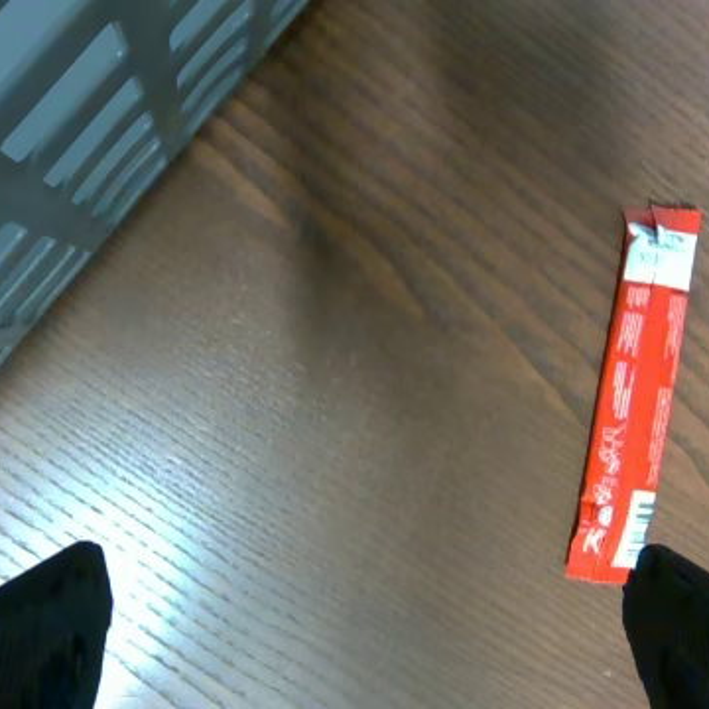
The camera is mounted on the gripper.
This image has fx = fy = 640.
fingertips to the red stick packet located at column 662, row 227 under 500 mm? yep
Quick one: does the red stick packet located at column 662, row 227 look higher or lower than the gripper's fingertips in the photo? higher
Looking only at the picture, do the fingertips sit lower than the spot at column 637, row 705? nope
